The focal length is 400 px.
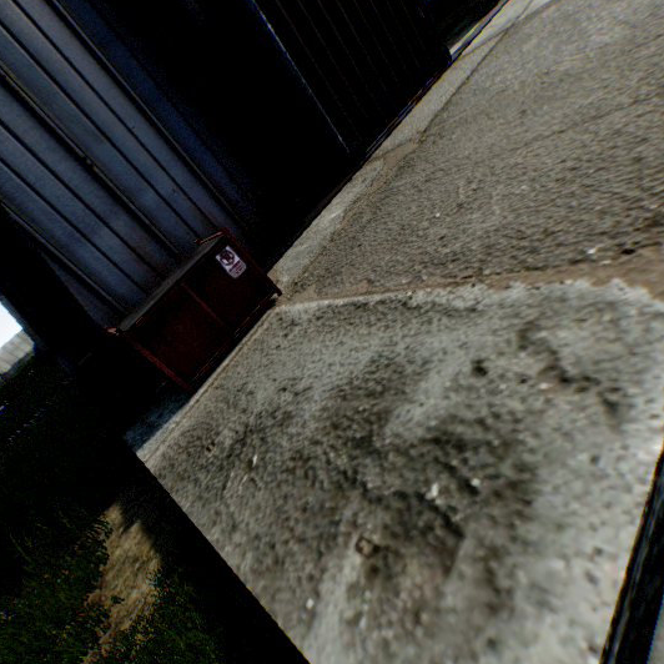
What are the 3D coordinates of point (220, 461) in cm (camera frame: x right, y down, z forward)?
(-103, 119, 357)

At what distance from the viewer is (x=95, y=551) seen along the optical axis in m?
5.10

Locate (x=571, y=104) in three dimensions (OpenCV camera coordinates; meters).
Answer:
(2.54, -2.42, 4.49)

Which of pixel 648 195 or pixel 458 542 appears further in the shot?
pixel 648 195

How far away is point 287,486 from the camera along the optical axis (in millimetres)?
2789

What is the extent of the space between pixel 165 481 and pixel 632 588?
3771 millimetres

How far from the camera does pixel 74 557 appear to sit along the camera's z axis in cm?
504

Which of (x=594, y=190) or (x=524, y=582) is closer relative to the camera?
(x=524, y=582)

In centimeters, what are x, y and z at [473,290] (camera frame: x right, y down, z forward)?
(108, -31, 314)

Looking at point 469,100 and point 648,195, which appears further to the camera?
point 469,100

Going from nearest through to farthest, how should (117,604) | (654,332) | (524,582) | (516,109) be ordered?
(524,582) → (654,332) → (117,604) → (516,109)

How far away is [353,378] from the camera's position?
325 centimetres

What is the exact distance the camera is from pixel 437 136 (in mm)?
6730

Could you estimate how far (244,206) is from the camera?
7325 millimetres

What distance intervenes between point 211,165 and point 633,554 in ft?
24.1

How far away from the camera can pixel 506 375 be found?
7.75 ft

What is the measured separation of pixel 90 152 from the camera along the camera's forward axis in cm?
583

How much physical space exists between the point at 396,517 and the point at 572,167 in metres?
3.26

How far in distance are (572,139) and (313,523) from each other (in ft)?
13.4

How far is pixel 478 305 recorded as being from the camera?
9.76 ft

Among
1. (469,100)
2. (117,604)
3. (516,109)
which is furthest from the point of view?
(469,100)

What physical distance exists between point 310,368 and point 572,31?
6.60m

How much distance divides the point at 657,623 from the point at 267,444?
2514 mm
